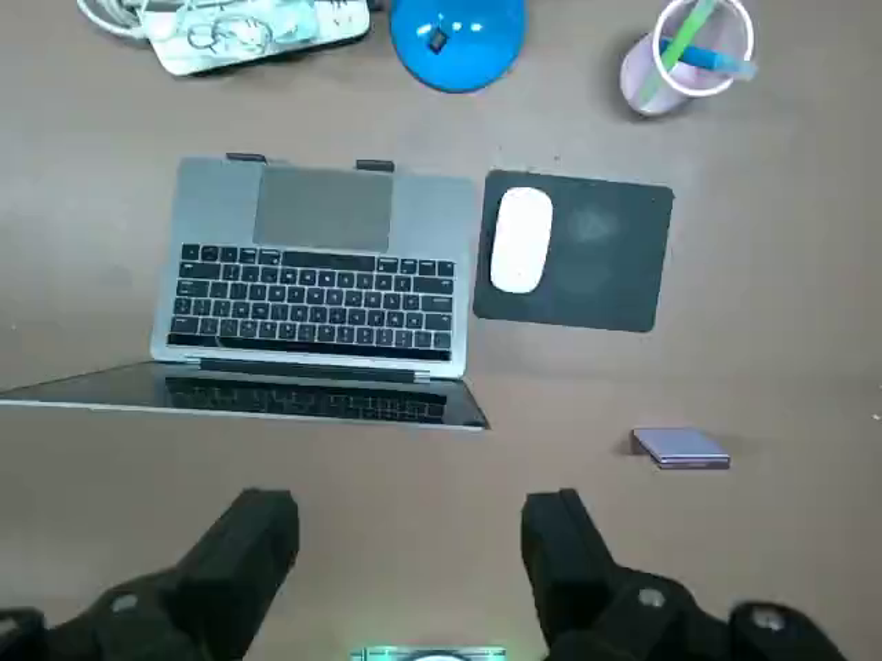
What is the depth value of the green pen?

517 millimeters.

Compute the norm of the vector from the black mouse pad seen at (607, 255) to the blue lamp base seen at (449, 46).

278 millimeters.

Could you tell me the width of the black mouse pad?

205 millimeters.

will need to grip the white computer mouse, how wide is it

54 millimeters.

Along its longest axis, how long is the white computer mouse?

110 millimeters.

